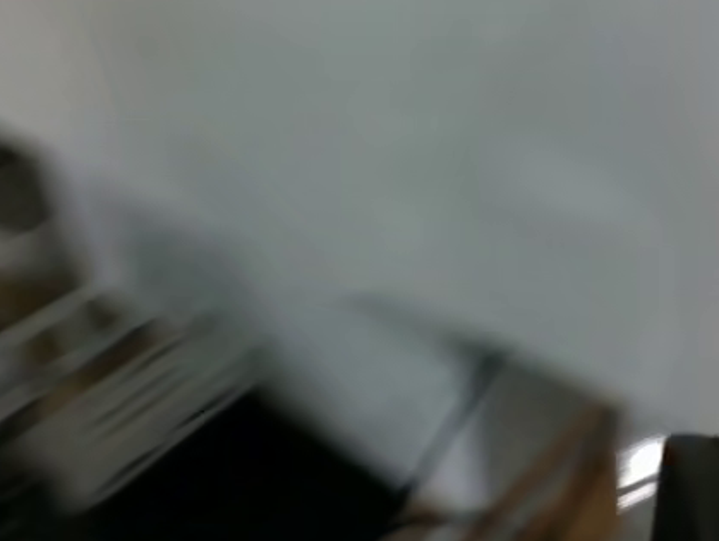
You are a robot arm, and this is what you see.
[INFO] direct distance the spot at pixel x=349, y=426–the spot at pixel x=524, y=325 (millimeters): 199
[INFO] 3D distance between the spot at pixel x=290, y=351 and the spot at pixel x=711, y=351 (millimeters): 293
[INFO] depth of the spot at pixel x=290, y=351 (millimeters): 624
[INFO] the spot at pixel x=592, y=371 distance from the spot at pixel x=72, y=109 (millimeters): 378
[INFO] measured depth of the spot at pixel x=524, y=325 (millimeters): 454
